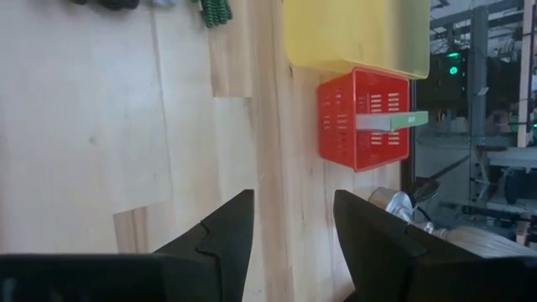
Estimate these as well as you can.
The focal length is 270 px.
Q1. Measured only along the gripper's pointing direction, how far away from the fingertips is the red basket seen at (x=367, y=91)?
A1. approx. 31.5cm

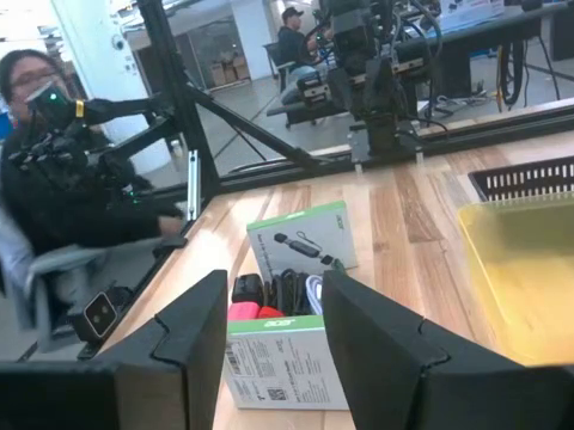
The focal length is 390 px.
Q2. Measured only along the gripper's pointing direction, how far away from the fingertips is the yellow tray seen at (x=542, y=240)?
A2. approx. 25.4cm

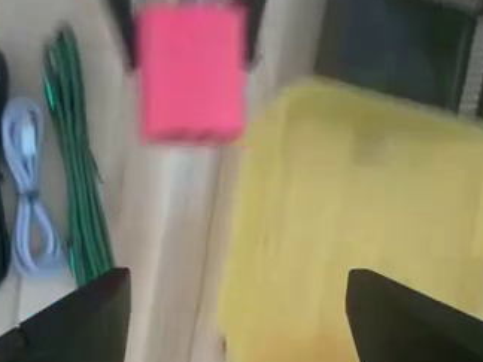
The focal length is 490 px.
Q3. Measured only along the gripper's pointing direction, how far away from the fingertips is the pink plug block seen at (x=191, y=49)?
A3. approx. 6.0cm

